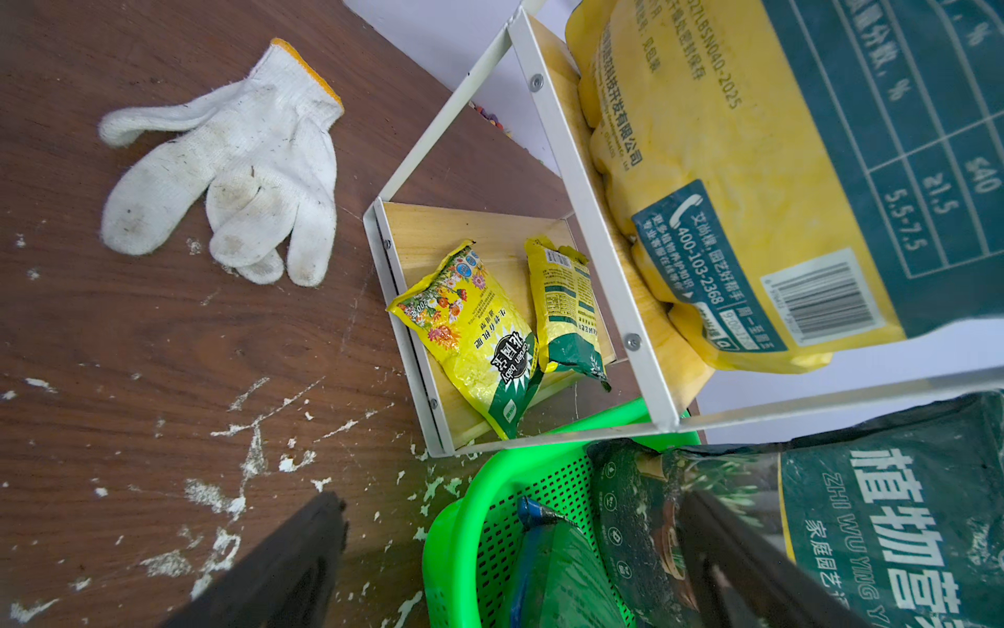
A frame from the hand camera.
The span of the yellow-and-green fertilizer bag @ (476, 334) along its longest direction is fourteen centimetres.
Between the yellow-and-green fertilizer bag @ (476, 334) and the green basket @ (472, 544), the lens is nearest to the green basket.
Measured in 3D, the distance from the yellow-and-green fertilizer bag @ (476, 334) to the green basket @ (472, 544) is fourteen centimetres.
